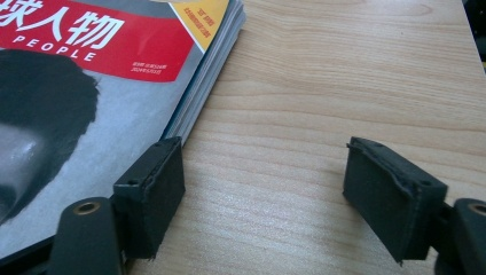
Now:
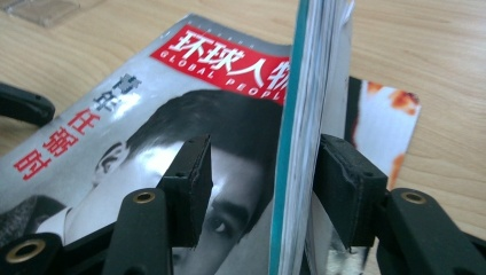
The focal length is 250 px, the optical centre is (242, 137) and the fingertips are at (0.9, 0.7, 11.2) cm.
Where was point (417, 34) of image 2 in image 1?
out of view
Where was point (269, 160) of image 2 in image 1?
[56, 130]
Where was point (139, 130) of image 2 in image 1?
out of view
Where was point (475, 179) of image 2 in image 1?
[276, 92]
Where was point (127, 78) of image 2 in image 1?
out of view
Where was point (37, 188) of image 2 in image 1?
out of view
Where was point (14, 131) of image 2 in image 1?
out of view
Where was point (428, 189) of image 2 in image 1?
[231, 112]
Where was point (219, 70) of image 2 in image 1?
[7, 26]
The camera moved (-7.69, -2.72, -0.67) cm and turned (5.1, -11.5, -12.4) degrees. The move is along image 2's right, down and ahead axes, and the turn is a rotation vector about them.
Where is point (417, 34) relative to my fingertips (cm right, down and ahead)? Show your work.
Same point in image 1: out of view, so can't triangulate
Estimated depth ≈ 20.6 cm
Right of the camera ≈ 14.6 cm
Down from the camera ≈ -8.5 cm
Offset = (right, down, depth) - fingertips = (14.6, -8.5, 20.6) - (0.9, 0.7, 11.2) = (13.7, -9.2, 9.4) cm
Would the fingertips close on that exact spot? no
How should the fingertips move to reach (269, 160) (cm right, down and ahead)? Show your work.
Same point in image 1: (56, 130)
Lens distortion: small
With the camera's turn undone = (56, 130) rotated by (-5.1, 11.5, 12.4) degrees = (128, 122)
Parallax in x = 128 - 269 = -141 px
Pixels from centre = 128 - 242 = -114 px
Depth = (focal length * move right - pixels from centre * move ahead) / parallax = (250 * (-7.69) - (-114) * (-0.67)) / (-141) = (-1922.5 - 76.38) / (-141) = -1998.88 / (-141) = 14.2 cm
Right of the camera = (x - centre x) * depth / focal length = (269 - 242) * 14.2 / 250 = 1.5 cm
Down from the camera = (y - centre y) * depth / focal length = (160 - 137) * 14.2 / 250 = 1.3 cm
Offset = (right, down, depth) - fingertips = (1.5, 1.3, 14.2) - (0.9, 0.7, 11.2) = (0.6, 0.6, 3.0) cm
Would the fingertips close on that exact spot? no
